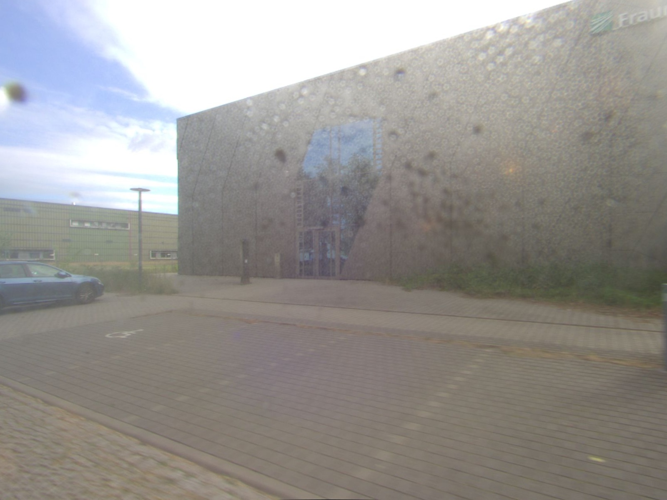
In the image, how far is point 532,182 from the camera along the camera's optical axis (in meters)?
15.6

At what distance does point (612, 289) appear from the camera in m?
10.6

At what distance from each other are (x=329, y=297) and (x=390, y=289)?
289 centimetres

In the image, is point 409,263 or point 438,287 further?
point 409,263

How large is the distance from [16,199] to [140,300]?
67.3 metres

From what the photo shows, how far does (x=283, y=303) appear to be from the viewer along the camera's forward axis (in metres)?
12.4

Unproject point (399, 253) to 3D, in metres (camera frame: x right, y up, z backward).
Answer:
(2.96, -0.16, -18.38)

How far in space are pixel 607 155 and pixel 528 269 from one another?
184 inches

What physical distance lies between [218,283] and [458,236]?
37.0 feet

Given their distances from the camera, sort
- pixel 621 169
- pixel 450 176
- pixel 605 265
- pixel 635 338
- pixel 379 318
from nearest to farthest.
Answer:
pixel 635 338
pixel 379 318
pixel 605 265
pixel 621 169
pixel 450 176

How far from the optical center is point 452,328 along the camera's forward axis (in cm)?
834

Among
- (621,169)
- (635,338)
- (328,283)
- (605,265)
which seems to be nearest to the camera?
(635,338)

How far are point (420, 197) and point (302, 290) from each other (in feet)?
21.6

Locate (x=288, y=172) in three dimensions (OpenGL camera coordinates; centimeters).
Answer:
(-239, 397, -2185)

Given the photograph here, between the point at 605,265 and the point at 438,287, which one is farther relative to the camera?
the point at 438,287

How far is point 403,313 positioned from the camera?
404 inches

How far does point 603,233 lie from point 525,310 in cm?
643

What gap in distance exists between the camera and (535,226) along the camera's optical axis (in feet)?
50.9

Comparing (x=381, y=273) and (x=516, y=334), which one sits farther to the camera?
(x=381, y=273)

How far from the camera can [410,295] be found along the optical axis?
13552 millimetres

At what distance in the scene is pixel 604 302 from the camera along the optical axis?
10.4m

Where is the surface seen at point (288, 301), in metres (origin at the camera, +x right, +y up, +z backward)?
(-1.43, -1.56, -12.92)

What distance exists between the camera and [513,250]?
15845 mm
